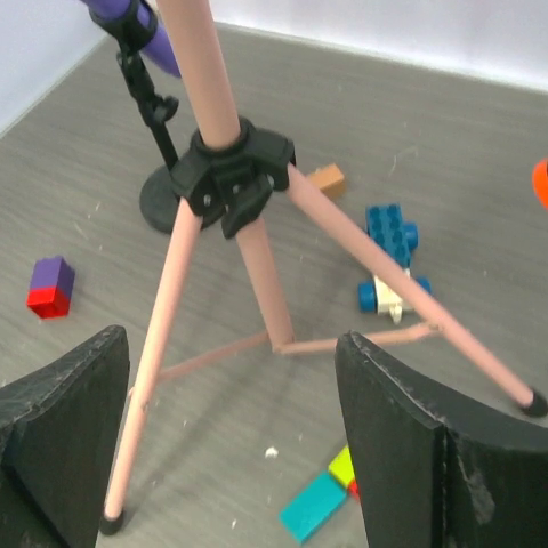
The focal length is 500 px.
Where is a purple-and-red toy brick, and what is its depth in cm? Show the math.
Pixel: (53, 274)
Edges: (46, 317), (56, 256)
Apparent span = sqrt((56 - 46)**2 + (317 - 256)**2) = 62 px
Actual span ~ 6.7 cm
Distance from the camera = focal length * actual span / apparent span = 500 * 6.7 / 62 = 54.0 cm
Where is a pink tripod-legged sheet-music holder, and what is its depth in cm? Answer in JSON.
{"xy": [238, 160], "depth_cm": 22.9}
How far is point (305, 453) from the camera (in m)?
0.411
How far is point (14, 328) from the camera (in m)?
0.539
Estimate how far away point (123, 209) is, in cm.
60.4
